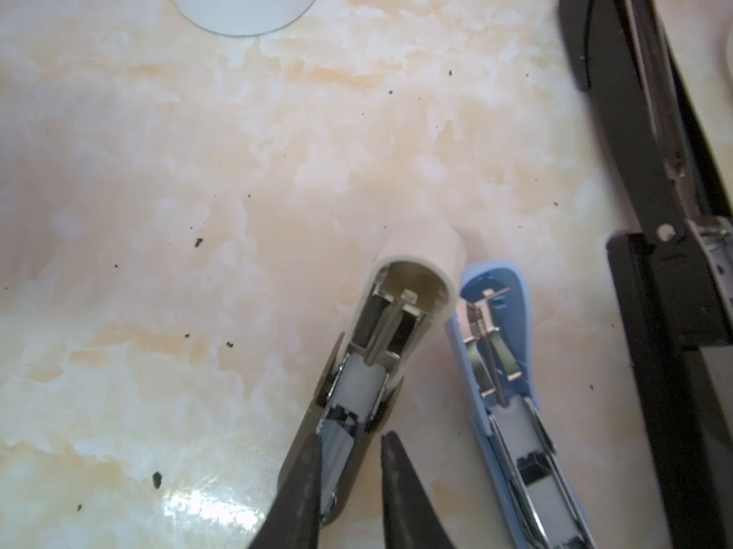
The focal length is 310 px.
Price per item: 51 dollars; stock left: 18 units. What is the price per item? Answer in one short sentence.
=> The price per item is 51 dollars.
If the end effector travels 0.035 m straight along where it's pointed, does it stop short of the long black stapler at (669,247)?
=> Yes
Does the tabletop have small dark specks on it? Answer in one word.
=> Yes
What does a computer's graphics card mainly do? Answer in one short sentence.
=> It produces the images that are shown on the screen.
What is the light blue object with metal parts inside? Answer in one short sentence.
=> It is an opened stapler.
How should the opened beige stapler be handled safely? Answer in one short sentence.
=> Hold it by its outer body and keep fingers away from the end where staples come out.
